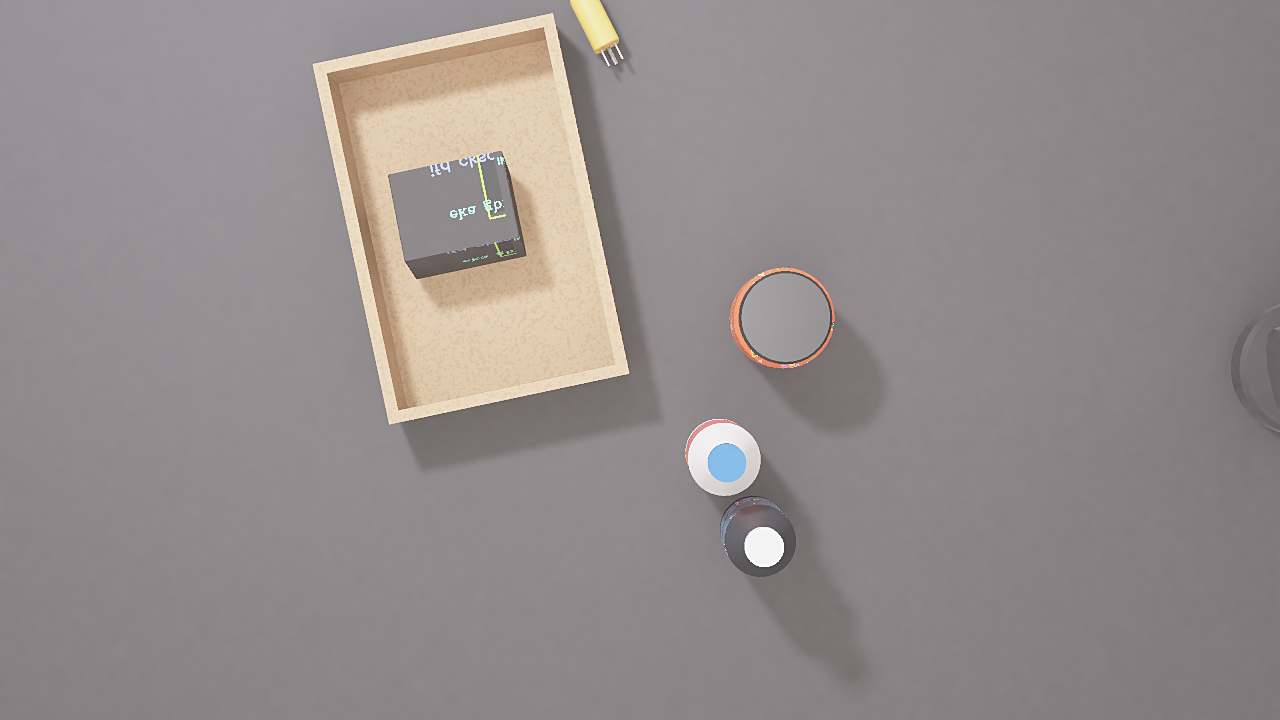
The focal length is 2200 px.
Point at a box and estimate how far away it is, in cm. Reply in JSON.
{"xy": [457, 215], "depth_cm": 179.2}
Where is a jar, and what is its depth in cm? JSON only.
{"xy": [782, 318], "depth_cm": 176.2}
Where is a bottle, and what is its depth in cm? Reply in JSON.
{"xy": [757, 536], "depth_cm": 170.0}
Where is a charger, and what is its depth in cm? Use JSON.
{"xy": [597, 27], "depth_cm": 183.4}
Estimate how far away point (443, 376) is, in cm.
186.9
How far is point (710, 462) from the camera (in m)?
1.701
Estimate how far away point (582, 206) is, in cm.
179.6
